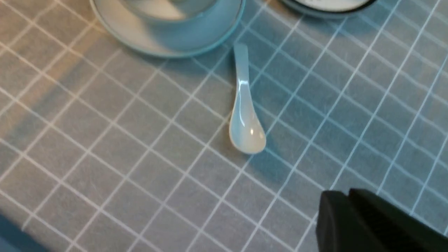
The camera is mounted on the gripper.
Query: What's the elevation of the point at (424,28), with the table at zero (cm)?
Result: 0.0 cm.
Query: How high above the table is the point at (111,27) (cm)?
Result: 1.6 cm.
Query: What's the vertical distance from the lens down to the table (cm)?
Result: 34.6 cm.
